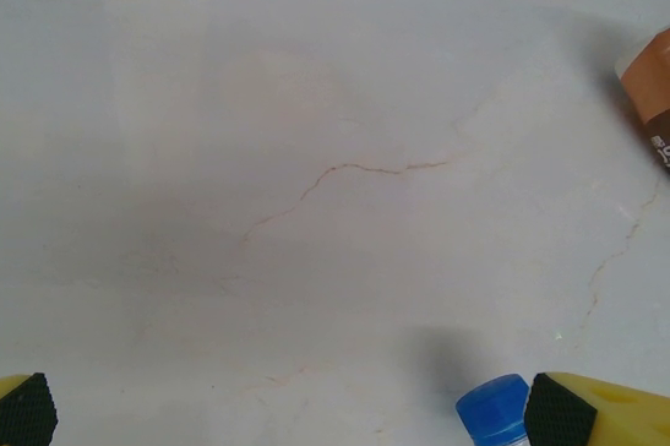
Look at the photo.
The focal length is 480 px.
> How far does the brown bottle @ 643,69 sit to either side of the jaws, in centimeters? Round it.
right 22cm
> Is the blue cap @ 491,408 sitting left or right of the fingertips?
right
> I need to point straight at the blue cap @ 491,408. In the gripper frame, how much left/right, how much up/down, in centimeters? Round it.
right 8cm and down 7cm
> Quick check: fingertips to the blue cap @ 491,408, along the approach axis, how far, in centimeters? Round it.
6cm
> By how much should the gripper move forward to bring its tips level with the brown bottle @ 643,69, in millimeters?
228mm
